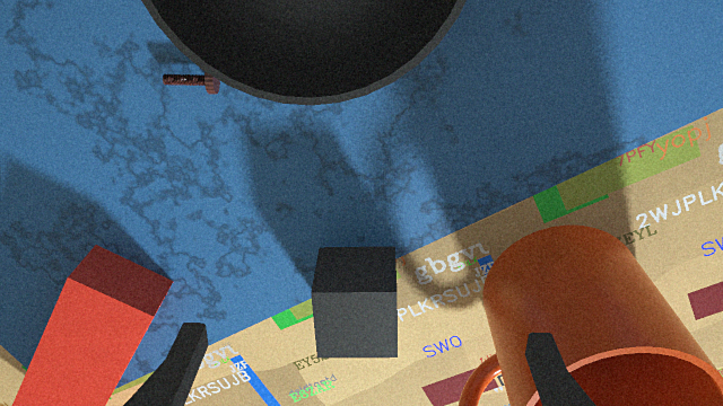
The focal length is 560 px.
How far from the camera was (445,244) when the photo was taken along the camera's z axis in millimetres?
296

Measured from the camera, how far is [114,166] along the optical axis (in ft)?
0.916

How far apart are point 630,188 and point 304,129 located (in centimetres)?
16.3

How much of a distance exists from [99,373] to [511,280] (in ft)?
0.730

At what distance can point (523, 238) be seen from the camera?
0.292m

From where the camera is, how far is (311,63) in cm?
22.8

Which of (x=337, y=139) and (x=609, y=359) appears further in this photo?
(x=609, y=359)

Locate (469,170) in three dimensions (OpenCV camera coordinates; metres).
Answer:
(0.053, -0.016, 0.275)

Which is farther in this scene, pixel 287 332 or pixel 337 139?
pixel 287 332

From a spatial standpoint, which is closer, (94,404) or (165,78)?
(165,78)

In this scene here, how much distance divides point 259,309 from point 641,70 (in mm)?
228

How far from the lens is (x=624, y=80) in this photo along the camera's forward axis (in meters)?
0.252

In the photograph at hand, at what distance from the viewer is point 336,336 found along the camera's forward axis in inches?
10.77

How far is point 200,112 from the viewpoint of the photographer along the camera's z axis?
265mm

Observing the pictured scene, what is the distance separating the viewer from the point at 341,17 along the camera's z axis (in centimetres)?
23.5

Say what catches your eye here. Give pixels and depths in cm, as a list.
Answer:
- mug (589, 325): 22.3 cm
- cube (355, 302): 26.4 cm
- bolt (193, 81): 25.0 cm
- block (93, 332): 28.9 cm

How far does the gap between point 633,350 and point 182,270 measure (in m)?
0.222

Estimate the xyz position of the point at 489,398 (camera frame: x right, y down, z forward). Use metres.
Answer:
(0.079, 0.121, 0.347)
